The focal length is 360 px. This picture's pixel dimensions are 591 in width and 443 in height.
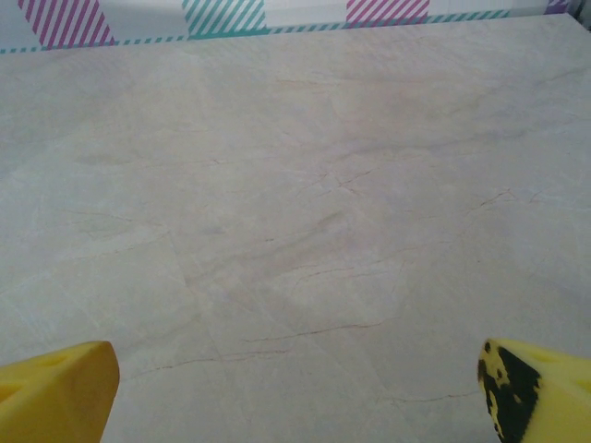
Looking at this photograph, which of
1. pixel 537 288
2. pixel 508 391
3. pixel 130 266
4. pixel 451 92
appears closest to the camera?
pixel 508 391

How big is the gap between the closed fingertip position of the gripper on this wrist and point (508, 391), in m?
0.049

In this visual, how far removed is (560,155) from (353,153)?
0.132 metres

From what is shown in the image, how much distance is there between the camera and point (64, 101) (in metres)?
0.317

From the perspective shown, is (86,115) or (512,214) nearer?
(512,214)

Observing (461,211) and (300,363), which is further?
(461,211)

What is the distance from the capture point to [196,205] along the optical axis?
0.226 meters

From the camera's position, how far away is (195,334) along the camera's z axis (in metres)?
0.173

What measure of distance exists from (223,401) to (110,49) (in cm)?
37.6

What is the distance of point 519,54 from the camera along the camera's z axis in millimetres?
312

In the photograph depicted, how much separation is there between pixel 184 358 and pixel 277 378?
0.145 ft

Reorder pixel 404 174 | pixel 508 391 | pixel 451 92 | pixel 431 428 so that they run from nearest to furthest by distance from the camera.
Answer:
pixel 508 391 → pixel 431 428 → pixel 404 174 → pixel 451 92

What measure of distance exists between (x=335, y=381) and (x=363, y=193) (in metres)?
0.112

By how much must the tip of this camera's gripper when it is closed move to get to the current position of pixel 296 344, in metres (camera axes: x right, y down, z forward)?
(0.001, 0.021, 0.073)

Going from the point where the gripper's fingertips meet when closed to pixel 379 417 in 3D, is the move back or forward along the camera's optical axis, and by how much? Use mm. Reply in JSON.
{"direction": "forward", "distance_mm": 52}

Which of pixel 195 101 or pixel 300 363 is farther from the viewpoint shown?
pixel 195 101

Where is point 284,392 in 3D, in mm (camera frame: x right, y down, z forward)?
(-3, 72, 153)

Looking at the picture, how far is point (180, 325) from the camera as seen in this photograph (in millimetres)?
176

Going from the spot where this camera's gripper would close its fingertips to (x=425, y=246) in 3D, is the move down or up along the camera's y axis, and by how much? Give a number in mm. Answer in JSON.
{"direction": "up", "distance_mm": 22}

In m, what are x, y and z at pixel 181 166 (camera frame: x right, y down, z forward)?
(-0.076, -0.039, 0.250)

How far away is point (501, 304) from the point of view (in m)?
0.171

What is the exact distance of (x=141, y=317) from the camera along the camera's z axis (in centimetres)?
18.1

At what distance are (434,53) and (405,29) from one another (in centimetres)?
5.4

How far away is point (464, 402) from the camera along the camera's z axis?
14.6 cm

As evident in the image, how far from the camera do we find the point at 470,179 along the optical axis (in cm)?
22.3

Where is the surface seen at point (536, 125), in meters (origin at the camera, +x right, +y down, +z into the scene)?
(0.171, -0.069, 0.251)

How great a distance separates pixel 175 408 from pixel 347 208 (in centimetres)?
13.6
